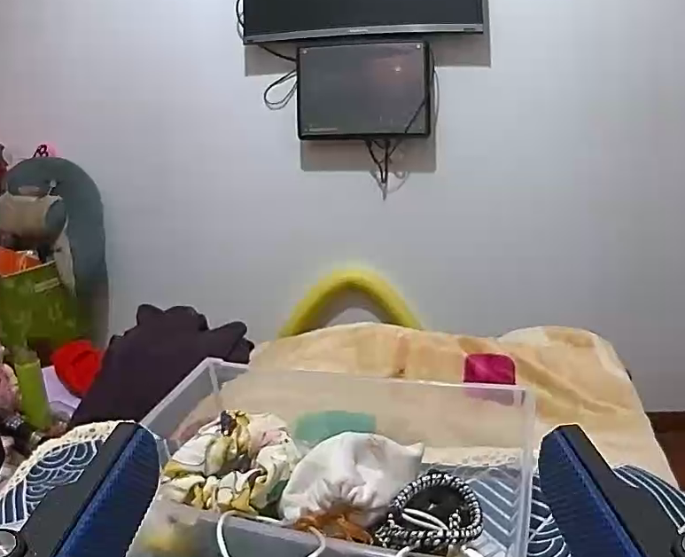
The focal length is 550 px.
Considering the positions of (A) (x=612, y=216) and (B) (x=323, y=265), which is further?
(B) (x=323, y=265)

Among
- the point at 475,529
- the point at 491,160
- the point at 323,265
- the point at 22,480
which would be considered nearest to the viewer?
the point at 475,529

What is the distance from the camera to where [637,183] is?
4.885ft

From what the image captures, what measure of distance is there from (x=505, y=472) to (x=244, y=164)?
1504 mm

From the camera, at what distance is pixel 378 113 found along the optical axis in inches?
60.32

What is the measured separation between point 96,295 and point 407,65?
1334mm

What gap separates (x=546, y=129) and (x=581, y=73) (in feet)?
0.695

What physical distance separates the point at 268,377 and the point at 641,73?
1550mm

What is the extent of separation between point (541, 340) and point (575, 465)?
888 mm

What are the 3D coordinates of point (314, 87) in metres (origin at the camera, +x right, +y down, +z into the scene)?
(-0.084, -0.562, 1.549)

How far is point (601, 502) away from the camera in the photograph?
0.083m

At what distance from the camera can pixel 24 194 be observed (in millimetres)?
1735

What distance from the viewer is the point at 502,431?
368 mm

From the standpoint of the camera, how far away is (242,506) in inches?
10.69

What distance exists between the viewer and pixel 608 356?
874 millimetres

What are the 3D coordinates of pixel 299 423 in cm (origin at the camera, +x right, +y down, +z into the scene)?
(-3.4, 11.4, 42.2)

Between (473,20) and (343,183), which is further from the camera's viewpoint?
(343,183)

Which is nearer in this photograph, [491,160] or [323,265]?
[491,160]

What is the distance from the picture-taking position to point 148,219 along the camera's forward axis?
182.9 centimetres

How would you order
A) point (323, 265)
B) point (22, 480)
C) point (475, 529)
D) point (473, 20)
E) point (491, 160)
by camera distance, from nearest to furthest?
point (475, 529) < point (22, 480) < point (473, 20) < point (491, 160) < point (323, 265)

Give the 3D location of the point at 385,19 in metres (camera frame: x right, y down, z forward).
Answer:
(0.123, -0.753, 1.472)

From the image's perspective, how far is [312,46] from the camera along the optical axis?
1526 mm

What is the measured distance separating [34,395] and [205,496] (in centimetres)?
97.7
